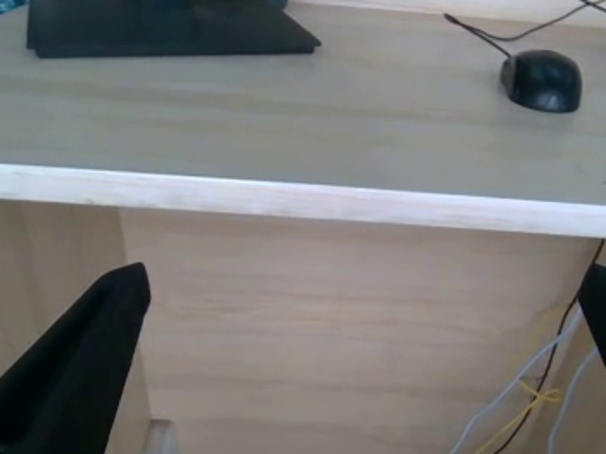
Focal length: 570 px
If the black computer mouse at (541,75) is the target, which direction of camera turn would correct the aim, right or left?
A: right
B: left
A
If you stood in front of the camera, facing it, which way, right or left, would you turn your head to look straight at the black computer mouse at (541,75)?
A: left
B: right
A
